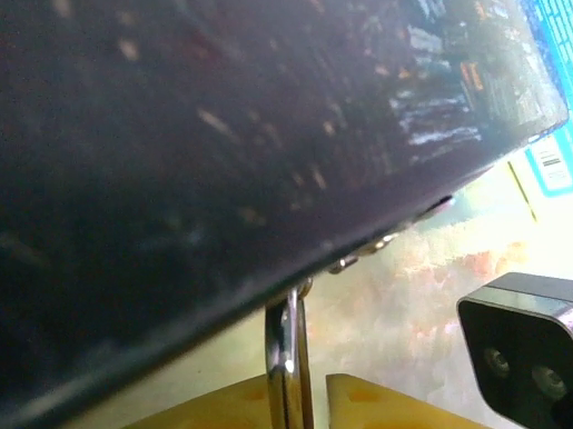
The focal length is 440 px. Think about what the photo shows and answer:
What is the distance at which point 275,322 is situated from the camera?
2.55 inches

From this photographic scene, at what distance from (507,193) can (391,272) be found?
227 millimetres

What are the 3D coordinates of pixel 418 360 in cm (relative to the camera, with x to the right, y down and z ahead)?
(6.3, 6.9, 20.2)

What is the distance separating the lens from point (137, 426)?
68mm

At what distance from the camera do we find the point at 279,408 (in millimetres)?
65

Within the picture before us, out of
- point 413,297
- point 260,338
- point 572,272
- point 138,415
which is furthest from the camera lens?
point 572,272

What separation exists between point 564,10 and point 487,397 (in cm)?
29.3

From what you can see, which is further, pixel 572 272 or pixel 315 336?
pixel 572 272

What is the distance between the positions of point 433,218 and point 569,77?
18.3 centimetres

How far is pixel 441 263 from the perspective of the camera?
245 mm

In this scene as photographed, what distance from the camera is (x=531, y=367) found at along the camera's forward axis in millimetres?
117

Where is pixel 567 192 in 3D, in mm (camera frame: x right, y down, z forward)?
(251, -19, 380)

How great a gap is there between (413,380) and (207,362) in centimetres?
11.3

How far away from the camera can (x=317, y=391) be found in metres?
0.15

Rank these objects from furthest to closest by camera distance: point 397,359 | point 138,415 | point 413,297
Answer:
point 413,297, point 397,359, point 138,415

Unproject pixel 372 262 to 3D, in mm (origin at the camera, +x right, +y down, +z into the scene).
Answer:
(38, 22, 194)

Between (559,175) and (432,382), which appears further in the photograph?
(559,175)

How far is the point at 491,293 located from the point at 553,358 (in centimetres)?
2.5

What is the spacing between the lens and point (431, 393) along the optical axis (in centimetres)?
20.3

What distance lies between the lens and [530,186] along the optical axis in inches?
15.48

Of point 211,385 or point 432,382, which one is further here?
point 432,382

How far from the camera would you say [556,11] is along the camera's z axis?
0.31 meters

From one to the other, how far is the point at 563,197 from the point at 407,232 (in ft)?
0.81
